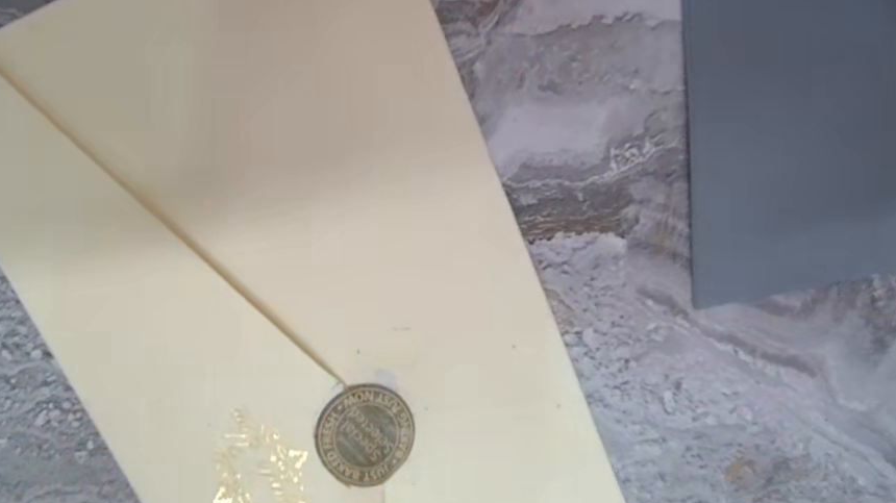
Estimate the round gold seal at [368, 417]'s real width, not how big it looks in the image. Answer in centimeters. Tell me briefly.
Maybe 2.4 cm.
